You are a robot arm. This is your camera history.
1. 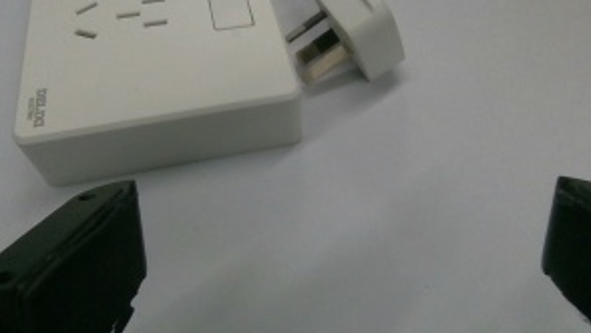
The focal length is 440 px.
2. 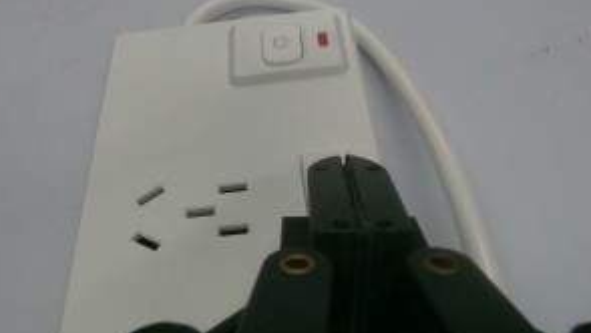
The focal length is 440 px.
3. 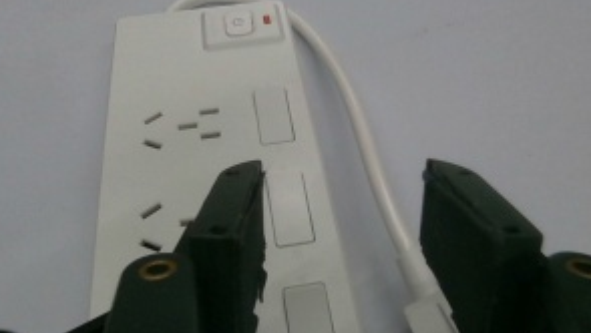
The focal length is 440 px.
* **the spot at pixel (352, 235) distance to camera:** 181 mm
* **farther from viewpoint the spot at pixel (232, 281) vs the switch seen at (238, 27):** the switch seen at (238, 27)
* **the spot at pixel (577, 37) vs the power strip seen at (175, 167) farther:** the spot at pixel (577, 37)
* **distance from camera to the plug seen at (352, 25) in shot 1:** 145 mm
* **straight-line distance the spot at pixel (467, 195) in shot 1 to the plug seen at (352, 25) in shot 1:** 69 mm
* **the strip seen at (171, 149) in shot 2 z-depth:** 131 mm
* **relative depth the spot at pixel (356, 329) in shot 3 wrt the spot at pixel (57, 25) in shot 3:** -119 mm
